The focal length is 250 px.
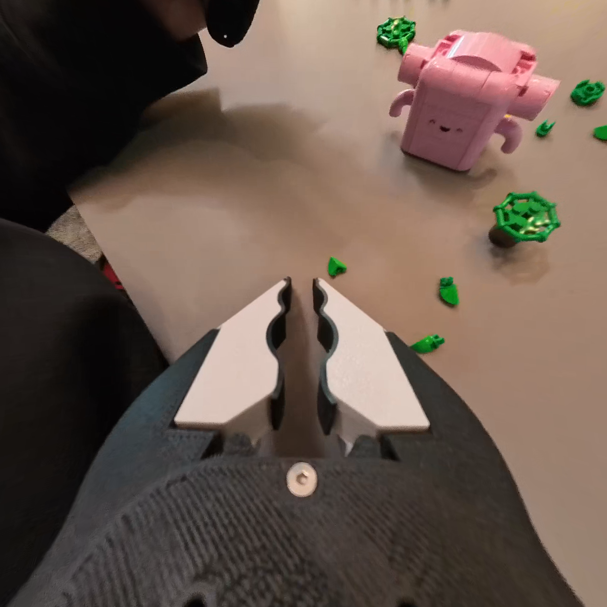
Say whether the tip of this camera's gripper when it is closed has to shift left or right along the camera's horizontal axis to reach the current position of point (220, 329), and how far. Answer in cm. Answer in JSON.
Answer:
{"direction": "left", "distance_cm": 3.1}

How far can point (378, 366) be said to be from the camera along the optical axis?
0.080 m

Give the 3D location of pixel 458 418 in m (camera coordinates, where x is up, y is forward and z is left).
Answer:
(-0.029, 0.065, -0.039)

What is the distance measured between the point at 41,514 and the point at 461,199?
0.242 metres

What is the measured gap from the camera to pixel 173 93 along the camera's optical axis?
219 mm

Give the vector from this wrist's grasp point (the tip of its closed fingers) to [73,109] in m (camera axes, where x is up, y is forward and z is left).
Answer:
(0.114, 0.016, 0.152)

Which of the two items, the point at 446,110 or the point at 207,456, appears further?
the point at 446,110

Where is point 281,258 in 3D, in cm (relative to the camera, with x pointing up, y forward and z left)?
(2.9, 16.4, 1.4)

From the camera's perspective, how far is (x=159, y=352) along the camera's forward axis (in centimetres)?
16.1

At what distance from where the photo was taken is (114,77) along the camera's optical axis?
16.4 centimetres

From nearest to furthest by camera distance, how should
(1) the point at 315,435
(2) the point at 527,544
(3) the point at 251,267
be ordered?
(2) the point at 527,544
(1) the point at 315,435
(3) the point at 251,267

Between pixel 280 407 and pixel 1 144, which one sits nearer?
pixel 280 407

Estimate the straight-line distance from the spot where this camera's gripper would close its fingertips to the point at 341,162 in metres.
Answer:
0.092

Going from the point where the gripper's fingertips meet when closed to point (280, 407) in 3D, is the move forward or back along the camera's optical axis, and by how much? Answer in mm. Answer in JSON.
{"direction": "back", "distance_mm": 77}

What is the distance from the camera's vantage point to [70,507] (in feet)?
0.307

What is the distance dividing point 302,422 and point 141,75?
0.789ft

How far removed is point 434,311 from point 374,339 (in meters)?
0.072

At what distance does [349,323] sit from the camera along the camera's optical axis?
0.322 feet

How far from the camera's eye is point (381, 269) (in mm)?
153

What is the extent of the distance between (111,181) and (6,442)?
189 millimetres

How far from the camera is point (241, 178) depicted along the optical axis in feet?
0.609

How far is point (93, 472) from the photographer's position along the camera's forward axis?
0.054m

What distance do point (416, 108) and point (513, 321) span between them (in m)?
0.129

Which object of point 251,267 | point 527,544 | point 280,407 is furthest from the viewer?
point 251,267

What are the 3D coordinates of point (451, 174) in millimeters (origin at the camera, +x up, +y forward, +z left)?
(83, 163, -95)

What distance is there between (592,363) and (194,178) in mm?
264

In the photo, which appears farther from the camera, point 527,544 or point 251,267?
point 251,267
